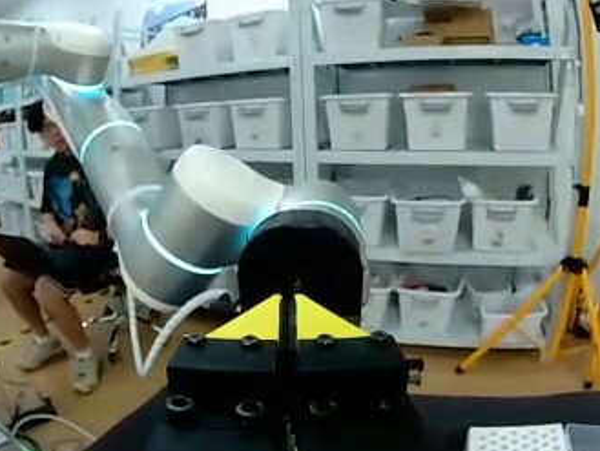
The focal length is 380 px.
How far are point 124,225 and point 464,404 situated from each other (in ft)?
1.527

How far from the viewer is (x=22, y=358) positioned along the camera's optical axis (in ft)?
4.820

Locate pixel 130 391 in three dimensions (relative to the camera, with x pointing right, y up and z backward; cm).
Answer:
(-72.1, -75.6, -146.4)

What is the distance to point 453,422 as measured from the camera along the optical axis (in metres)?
0.407

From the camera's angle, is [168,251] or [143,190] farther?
[143,190]

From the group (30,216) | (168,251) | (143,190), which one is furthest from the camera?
(30,216)

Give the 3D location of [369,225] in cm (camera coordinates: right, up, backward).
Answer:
(29.3, -0.3, -162.0)

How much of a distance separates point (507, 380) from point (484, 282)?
53.5 centimetres

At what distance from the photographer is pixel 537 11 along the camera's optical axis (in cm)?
147.2

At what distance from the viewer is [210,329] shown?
6.582ft

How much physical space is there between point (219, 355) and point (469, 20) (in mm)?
1785

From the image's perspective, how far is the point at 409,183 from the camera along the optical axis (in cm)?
179.4

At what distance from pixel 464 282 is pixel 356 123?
921 millimetres

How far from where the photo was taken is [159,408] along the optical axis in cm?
45.2

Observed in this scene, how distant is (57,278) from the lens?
4.283 feet

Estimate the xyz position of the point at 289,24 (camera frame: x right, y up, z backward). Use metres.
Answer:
(-0.045, 0.858, -1.498)

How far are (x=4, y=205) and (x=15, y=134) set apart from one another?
90.4 cm

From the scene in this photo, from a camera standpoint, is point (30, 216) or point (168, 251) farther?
point (30, 216)

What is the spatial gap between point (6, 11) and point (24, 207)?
2706 millimetres

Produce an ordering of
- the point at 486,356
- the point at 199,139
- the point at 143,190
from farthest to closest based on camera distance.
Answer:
1. the point at 199,139
2. the point at 486,356
3. the point at 143,190

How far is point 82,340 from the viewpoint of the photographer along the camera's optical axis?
4.799 ft

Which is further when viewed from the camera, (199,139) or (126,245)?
(199,139)

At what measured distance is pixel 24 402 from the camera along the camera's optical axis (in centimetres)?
122.7
